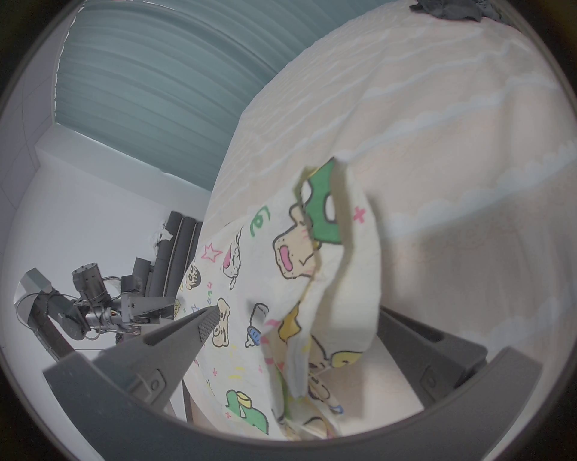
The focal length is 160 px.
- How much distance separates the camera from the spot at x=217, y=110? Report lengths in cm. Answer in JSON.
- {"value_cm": 113.5}
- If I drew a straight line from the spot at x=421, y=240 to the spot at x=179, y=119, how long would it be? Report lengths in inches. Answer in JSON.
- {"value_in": 73.6}
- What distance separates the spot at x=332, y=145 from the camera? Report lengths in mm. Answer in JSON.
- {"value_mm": 155}
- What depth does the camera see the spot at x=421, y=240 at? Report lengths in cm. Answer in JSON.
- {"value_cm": 7.0}
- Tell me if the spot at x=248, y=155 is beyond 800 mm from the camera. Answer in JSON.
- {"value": false}
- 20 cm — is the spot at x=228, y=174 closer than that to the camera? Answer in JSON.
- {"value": false}
